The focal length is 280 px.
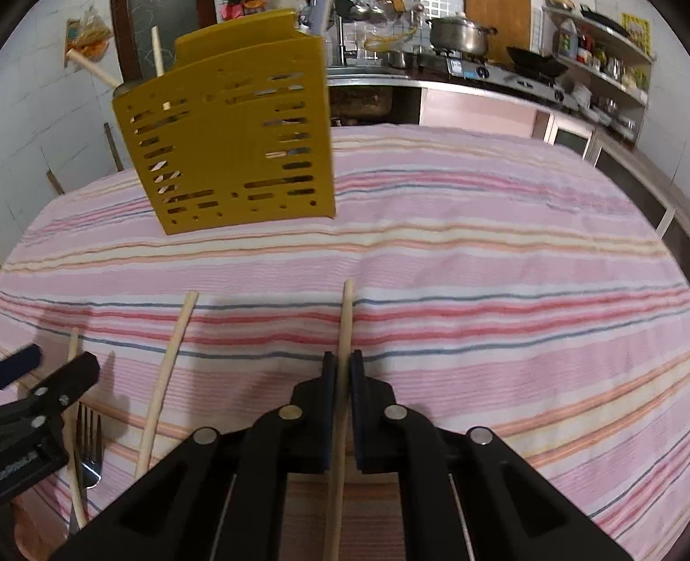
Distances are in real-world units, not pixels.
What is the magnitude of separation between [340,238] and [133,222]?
0.217 metres

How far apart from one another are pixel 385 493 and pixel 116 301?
8.30 inches

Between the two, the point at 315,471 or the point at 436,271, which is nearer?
the point at 315,471

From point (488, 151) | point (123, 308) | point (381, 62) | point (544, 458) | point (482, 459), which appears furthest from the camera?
point (381, 62)

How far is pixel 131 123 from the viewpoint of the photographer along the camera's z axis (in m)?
0.128

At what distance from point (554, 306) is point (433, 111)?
0.922 meters

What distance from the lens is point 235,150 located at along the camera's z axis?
16.0 cm

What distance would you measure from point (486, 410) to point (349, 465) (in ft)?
0.215

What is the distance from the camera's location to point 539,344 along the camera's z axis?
123 mm

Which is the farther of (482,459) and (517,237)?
(517,237)

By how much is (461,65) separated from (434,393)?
1082mm

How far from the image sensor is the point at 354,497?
0.086m

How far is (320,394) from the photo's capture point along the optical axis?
3.54 inches

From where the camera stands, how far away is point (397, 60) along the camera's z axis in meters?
0.978

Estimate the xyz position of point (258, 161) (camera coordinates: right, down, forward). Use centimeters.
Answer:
(-5.8, -8.0, 16.9)

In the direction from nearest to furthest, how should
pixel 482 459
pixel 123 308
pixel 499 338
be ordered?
pixel 482 459
pixel 499 338
pixel 123 308

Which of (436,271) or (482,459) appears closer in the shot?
(482,459)

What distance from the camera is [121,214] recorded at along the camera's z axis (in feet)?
0.763

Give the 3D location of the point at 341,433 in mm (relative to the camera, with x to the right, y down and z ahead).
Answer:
(-1, 63, 103)

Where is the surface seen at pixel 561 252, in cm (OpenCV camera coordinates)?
(16.7, -2.2, 16.7)

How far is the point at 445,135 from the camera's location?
29.3 cm

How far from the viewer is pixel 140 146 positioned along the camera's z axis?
143mm

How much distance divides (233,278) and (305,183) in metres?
0.081
